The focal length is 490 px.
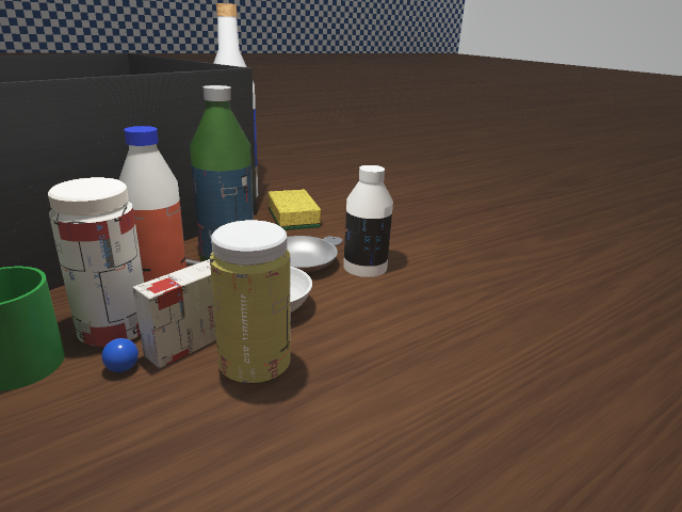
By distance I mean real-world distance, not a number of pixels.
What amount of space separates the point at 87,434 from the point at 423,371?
278 mm

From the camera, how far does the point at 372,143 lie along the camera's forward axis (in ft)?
4.209

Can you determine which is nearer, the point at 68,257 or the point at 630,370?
the point at 68,257

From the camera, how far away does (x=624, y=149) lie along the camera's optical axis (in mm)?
1342

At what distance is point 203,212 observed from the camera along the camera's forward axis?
1.904 feet

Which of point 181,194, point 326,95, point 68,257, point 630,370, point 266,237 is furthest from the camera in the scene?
point 326,95

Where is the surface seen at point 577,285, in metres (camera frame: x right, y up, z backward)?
(0.295, -0.037, -0.614)

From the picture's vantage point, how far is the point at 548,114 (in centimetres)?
184.5

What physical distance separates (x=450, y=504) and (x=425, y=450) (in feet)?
0.149

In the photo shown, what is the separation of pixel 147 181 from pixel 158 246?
0.068 meters

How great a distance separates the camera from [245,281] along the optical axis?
37.4cm

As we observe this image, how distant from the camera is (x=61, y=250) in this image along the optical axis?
417 mm

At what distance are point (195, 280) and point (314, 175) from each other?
59.7 cm

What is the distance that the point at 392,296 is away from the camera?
0.571 meters

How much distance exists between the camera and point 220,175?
555 millimetres

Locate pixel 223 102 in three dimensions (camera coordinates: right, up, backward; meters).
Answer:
(-0.131, 0.170, -0.545)

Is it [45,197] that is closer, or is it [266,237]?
[266,237]
